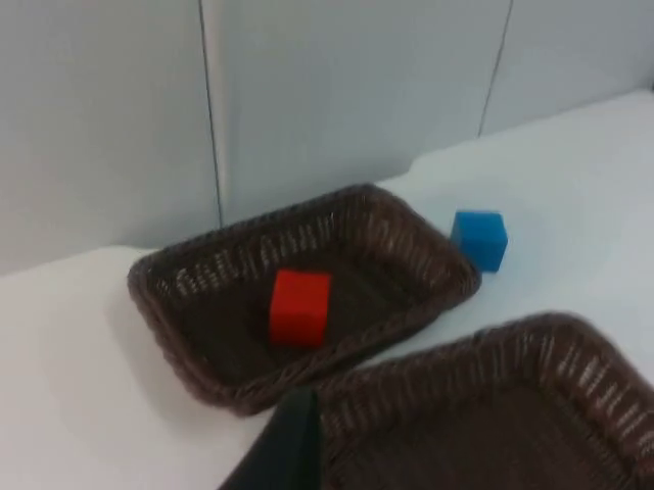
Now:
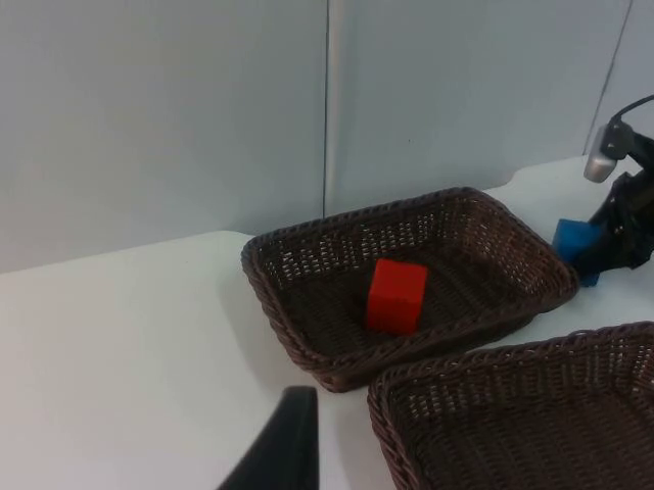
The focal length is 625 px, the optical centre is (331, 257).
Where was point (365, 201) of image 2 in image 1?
[263, 202]
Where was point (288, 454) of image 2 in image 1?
on the gripper
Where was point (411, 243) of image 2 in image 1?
[313, 246]
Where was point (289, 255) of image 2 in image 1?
[183, 272]
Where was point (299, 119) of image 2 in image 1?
[182, 124]
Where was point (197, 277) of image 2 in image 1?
[83, 303]
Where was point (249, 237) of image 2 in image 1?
[140, 252]
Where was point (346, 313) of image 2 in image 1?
[250, 329]
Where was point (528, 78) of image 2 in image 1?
[418, 65]
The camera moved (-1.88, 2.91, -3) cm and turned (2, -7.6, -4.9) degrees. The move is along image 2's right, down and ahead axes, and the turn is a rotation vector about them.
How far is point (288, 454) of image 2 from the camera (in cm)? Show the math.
In image 1: it moves with the camera, so can't triangulate
Depth by eye ≈ 8.7 cm
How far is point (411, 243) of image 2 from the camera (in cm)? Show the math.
In image 1: (313, 246)
Lens distortion: small
With the camera's turn undone = (313, 246) rotated by (-2, 7.6, 4.9) degrees = (396, 270)
Shift in y = 270 − 243 = 27 px
Pixels from centre = 270 − 257 = 13 px
Depth = (focal length × move down − pixels from centre × move ahead) / shift = (625 × 2.91 − 13 × (-3)) / 27 = (1818.75 − (-39)) / 27 = 1857.75 / 27 = 68.8 cm
